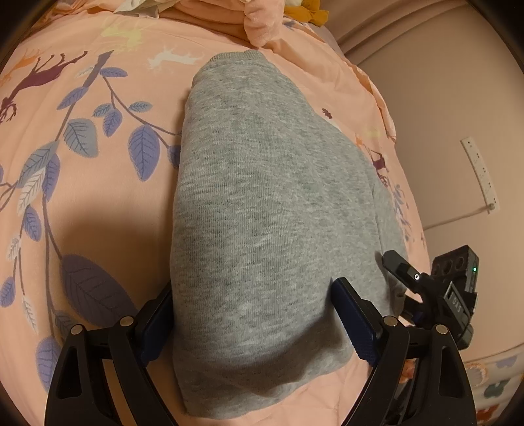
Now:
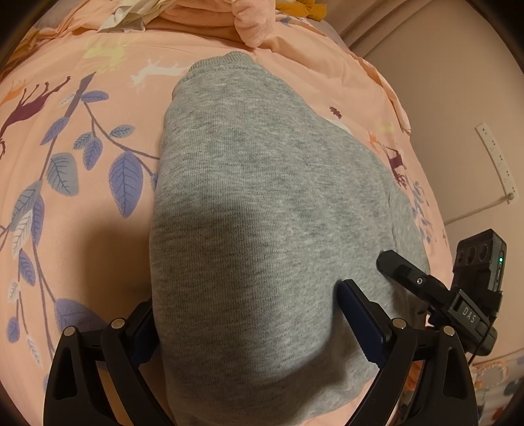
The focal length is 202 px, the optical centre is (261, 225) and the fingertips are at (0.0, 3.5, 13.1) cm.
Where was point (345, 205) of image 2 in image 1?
[336, 186]
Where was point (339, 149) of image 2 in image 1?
[331, 143]
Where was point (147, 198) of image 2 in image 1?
[164, 166]
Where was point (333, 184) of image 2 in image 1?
[327, 168]
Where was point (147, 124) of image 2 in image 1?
[164, 103]
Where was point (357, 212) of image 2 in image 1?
[345, 193]
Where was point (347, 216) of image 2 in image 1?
[338, 195]
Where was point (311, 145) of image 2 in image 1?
[311, 135]
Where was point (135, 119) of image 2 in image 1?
[152, 98]
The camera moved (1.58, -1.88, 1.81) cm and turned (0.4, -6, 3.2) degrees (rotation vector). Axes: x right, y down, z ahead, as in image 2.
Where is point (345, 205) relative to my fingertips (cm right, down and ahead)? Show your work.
Same point in image 1: (336, 186)
Lens distortion: small
Without the rotation = (336, 186) rotated by (-0.4, 6, -3.2) degrees = (359, 181)
Parallax in y = 181 - 205 = -24 px
Pixels from centre = 181 - 225 = -44 px
Depth = (focal length · move down - pixels from centre · move ahead) / parallax = (202 · (-1.88) - (-44) · 1.81) / (-24) = (-379.76 - (-79.64)) / (-24) = -300.12 / (-24) = 12.5 cm
Right of the camera ≈ 5.5 cm
Down from the camera ≈ -1.3 cm
From the fingertips = (right, down, depth) - fingertips = (5.5, -1.3, 12.5) - (0.0, 3.5, 13.1) = (5.5, -4.8, -0.6) cm
Between the fingers? no
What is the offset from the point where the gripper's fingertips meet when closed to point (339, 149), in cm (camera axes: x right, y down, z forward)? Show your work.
Same point in image 1: (331, 143)
Lens distortion: too large to triangulate
Depth by eye ≈ 13.2 cm
Right of the camera ≈ 5.6 cm
Down from the camera ≈ -5.5 cm
From the fingertips = (right, down, depth) - fingertips = (5.6, -5.5, 13.2) - (0.0, 3.5, 13.1) = (5.6, -9.0, 0.1) cm
Between the fingers? no
